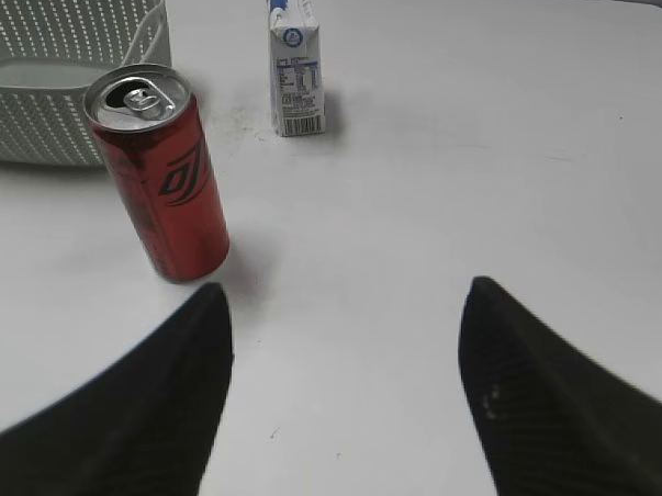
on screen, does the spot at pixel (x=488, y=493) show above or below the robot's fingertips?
Below
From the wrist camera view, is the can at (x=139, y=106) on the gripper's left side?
Yes
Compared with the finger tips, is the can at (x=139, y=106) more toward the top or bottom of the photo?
Top
